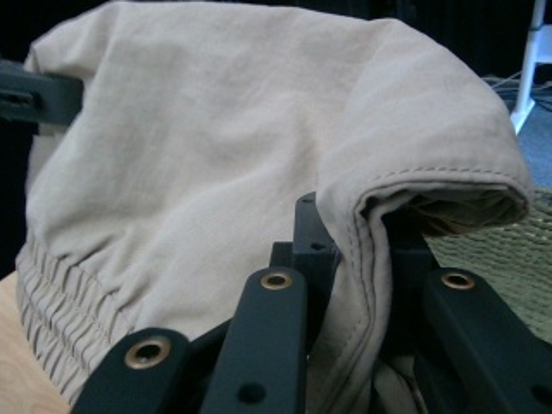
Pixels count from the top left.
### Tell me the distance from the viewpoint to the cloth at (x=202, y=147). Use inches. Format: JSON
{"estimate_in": 5.3}

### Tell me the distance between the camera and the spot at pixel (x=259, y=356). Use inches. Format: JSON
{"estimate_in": 2.1}

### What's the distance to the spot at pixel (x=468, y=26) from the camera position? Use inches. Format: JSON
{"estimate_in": 70.5}

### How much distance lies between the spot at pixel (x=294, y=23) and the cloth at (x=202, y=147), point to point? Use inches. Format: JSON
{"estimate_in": 2.1}

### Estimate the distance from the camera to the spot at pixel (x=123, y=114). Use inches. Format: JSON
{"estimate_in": 5.7}

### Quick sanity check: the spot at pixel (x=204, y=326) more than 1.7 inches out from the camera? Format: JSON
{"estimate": true}

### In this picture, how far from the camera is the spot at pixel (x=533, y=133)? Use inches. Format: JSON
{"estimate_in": 59.8}

